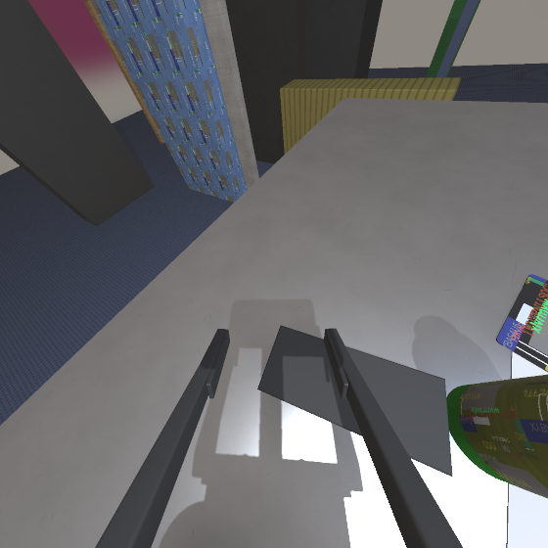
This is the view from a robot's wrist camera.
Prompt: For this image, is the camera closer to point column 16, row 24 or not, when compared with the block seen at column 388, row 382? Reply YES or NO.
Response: NO.

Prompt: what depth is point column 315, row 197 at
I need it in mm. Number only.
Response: 279

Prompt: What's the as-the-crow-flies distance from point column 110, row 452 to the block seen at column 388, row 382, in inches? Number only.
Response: 7.9

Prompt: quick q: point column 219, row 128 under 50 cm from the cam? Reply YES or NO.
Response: NO.

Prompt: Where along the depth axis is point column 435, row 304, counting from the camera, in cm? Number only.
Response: 17.2

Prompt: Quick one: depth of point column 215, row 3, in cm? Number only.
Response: 63.5

